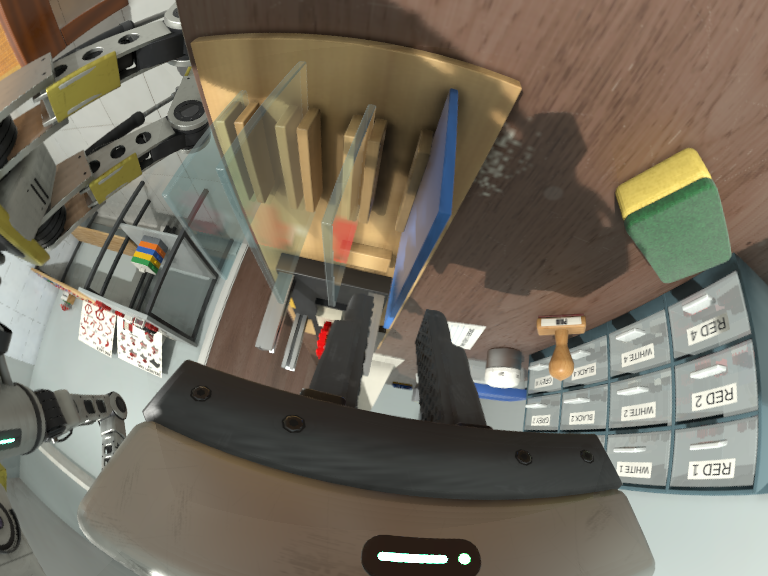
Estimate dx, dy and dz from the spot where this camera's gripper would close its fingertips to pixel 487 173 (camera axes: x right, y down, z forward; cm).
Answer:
(5.7, -8.5, 1.9)

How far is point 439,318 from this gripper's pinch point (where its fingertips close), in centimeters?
2.3

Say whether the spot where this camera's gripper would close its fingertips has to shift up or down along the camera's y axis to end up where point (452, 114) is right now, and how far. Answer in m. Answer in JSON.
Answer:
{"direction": "up", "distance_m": 0.085}

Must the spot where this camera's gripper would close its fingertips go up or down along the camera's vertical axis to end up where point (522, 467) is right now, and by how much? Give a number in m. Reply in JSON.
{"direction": "down", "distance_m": 0.023}

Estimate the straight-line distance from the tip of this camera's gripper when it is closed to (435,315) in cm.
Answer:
2.1

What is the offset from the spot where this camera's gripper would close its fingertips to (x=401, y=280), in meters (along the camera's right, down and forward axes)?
(0.003, -0.019, -0.001)

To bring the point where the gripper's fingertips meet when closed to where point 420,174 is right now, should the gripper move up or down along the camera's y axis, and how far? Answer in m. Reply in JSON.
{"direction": "up", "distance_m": 0.073}

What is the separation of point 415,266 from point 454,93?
0.080 m

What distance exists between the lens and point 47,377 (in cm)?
132.6

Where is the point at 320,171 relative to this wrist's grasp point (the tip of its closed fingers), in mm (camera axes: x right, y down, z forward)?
(-45, -88, 29)

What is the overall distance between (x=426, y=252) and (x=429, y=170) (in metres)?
0.049

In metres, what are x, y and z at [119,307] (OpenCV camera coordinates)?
(-1.295, 0.095, 1.121)

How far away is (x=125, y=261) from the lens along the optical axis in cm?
181.3

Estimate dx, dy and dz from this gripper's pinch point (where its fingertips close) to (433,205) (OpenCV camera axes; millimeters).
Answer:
(11, -43, -52)

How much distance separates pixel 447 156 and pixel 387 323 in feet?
0.383

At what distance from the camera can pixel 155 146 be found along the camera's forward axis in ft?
1.484

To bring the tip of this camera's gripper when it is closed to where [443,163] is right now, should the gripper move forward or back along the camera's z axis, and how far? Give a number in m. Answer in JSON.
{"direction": "back", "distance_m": 0.056}

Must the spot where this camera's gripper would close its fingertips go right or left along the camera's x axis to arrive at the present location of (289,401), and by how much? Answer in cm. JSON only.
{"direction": "left", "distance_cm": 2.5}

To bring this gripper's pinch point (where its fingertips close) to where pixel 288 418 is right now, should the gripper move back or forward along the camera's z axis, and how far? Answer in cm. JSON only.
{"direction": "back", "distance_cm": 9.7}

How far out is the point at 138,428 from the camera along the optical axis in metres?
0.040
